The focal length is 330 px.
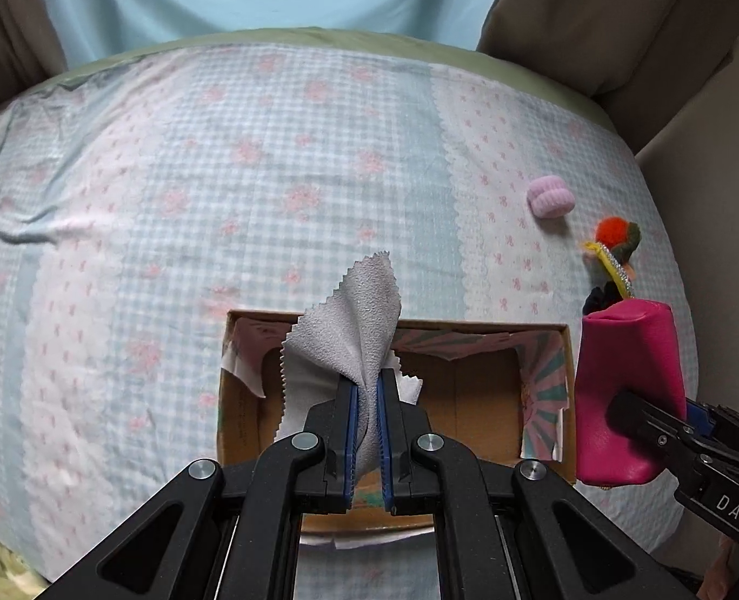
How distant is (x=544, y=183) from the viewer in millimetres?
407

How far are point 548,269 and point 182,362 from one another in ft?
1.570

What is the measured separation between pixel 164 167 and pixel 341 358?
0.430 metres

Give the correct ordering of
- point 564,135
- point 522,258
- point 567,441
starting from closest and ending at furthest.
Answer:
point 567,441, point 522,258, point 564,135

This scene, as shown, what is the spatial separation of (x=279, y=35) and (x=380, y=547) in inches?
32.66

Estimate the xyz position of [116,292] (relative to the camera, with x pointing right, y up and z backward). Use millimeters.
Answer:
(-309, 8, -321)

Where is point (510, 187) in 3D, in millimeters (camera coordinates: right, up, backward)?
(211, 168, -446)

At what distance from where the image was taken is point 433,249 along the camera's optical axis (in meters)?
0.400

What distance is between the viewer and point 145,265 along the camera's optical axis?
1.102 ft

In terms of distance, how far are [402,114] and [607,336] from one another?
1.477ft

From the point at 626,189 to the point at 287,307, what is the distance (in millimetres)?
680

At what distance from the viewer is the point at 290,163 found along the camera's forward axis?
15.77 inches

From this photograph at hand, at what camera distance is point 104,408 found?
0.282 m

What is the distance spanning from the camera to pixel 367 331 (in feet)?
0.376

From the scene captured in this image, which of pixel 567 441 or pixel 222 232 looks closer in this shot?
pixel 567 441

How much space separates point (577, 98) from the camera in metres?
0.589

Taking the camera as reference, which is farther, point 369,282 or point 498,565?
point 369,282

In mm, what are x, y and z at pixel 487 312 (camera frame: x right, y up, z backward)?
(144, -16, -389)

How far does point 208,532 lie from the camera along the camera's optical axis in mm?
47

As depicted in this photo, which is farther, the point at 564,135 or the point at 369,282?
the point at 564,135

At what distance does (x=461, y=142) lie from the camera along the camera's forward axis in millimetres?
451

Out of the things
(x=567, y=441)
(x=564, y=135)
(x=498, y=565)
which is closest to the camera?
(x=498, y=565)

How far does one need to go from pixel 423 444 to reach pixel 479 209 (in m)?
0.412
